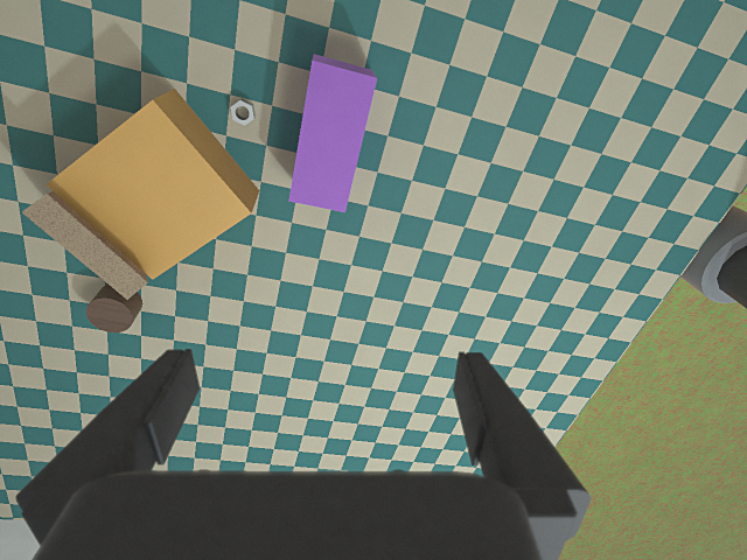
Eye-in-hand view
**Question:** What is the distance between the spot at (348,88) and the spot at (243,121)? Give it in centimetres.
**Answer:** 9.3

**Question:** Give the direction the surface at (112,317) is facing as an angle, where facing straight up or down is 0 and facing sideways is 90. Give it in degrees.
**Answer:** 0

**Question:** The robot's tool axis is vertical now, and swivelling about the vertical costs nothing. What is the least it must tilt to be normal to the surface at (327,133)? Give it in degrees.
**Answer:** 0

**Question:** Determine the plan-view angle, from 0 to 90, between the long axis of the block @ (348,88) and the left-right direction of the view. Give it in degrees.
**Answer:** 76

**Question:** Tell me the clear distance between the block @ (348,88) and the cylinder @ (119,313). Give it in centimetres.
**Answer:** 18.7

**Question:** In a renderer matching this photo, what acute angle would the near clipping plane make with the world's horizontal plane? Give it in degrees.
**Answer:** 32

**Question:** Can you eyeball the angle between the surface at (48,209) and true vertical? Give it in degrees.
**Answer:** 63

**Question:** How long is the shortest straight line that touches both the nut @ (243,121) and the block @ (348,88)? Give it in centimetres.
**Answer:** 3.6

